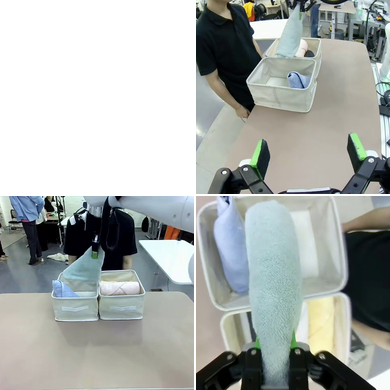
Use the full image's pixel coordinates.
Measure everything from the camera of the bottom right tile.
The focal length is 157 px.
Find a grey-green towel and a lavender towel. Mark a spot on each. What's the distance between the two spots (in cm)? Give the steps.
Grey-green towel: pixel (274, 284), depth ≈ 13.0 cm
Lavender towel: pixel (231, 258), depth ≈ 30.9 cm
Offset across the image ≈ 10.6 cm
Depth offset = 30.9 − 13.0 = 17.9 cm
Total distance = √(offset across the image² + depth offset²) = √(10.6² + 17.9²) = 20.8 cm
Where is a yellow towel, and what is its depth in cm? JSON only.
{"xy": [322, 314], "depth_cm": 38.3}
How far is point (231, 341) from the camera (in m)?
0.352
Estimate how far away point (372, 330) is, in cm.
44.2
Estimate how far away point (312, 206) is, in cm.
35.6
